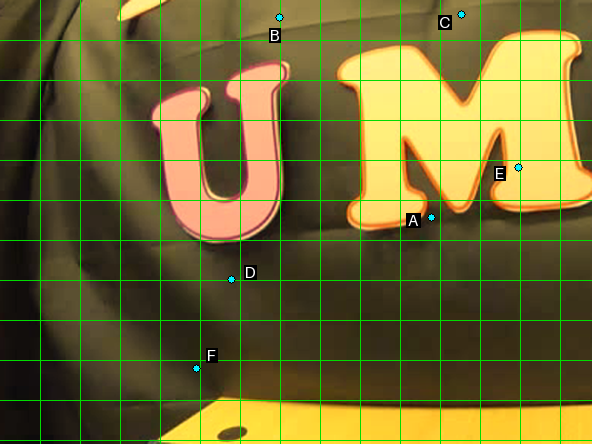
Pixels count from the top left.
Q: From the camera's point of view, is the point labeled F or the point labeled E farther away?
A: the point labeled F
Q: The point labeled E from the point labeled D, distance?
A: 19.1 in
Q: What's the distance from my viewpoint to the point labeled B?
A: 30.4 in
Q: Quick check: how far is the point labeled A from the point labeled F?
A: 20.6 in
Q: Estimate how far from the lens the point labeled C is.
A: 26.3 in
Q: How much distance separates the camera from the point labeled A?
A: 26.5 in
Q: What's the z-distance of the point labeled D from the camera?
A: 31.8 in
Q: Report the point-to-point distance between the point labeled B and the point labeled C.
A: 11.6 in
